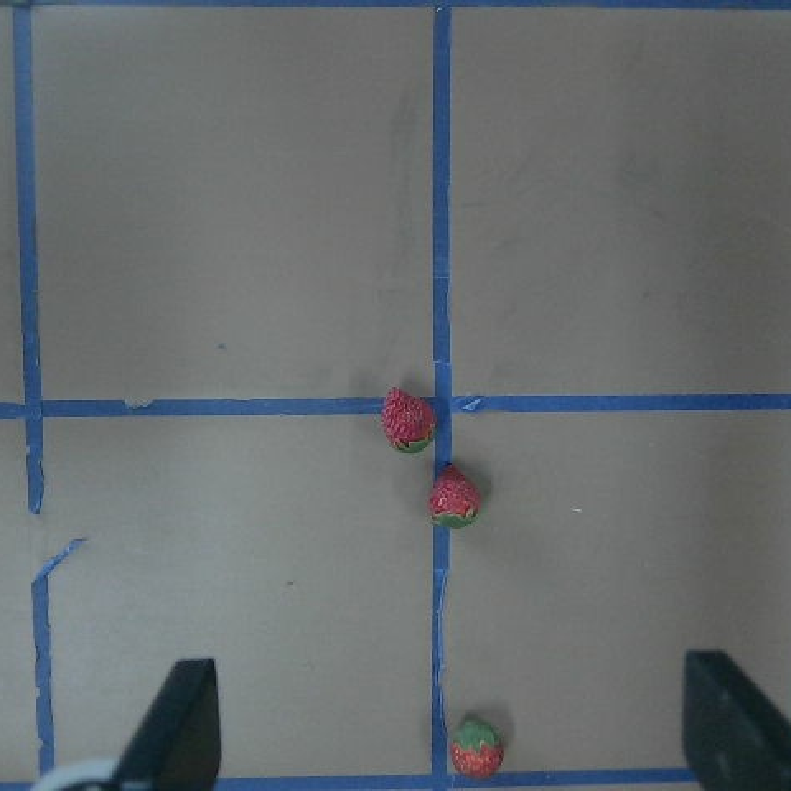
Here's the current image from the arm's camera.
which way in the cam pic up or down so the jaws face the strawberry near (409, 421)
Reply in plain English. Head up to aim at the strawberry near (409, 421).
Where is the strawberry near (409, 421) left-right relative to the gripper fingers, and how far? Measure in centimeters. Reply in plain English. 0.3cm left to line up with the strawberry near (409, 421).
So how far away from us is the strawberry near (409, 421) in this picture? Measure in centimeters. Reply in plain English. 43.1cm, roughly.
